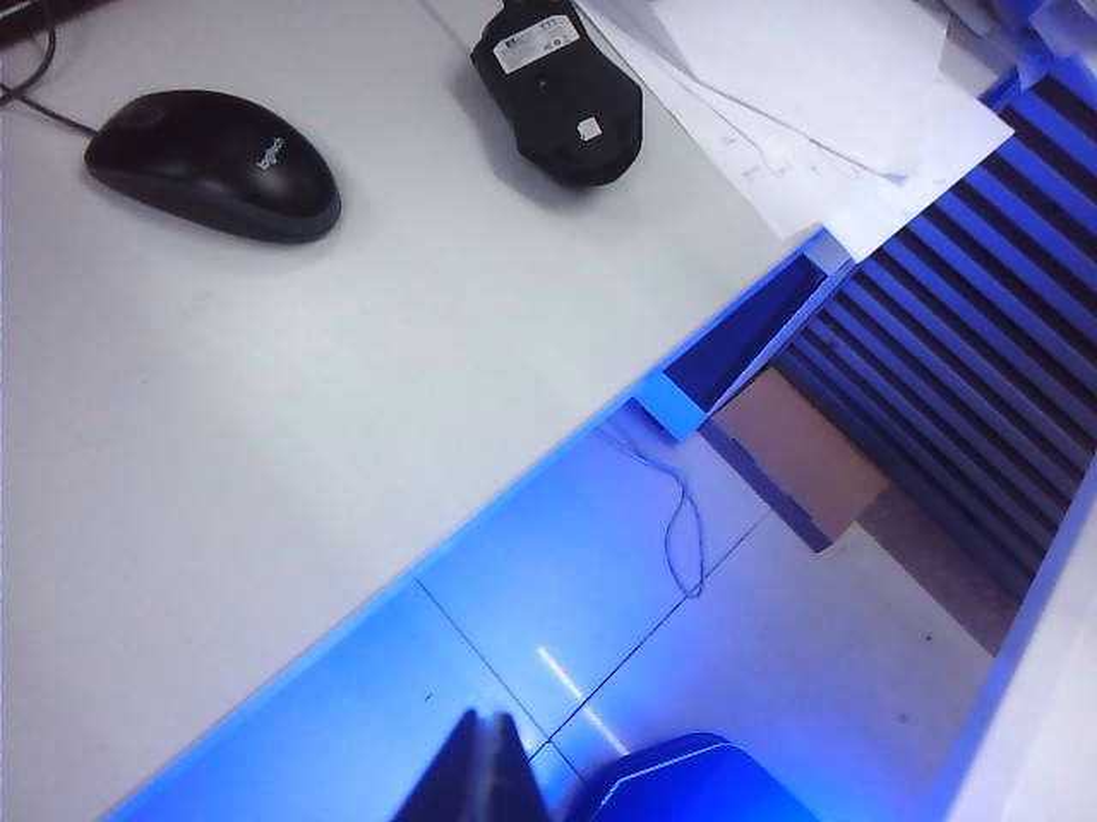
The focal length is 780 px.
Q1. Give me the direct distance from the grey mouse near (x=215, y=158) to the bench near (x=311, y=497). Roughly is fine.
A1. 15 centimeters

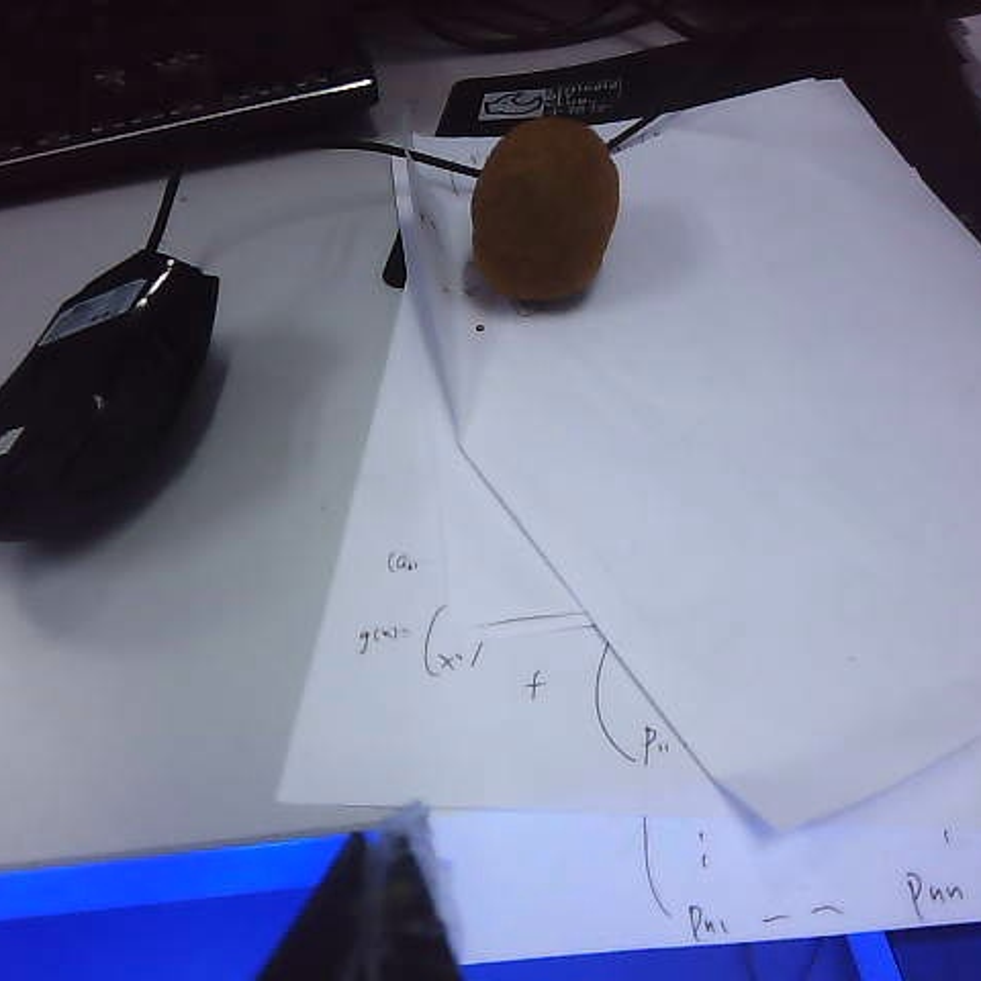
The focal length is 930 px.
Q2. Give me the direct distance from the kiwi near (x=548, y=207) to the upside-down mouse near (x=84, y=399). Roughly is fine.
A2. 16 centimeters

